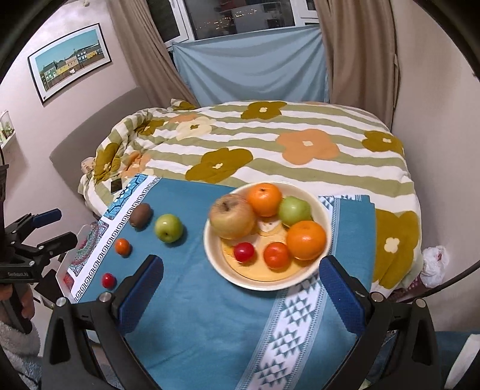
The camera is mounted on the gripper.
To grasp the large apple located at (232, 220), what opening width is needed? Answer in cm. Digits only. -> 6.8
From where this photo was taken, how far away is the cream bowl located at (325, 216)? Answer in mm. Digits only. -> 268
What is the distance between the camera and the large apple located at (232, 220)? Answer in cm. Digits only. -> 26.4
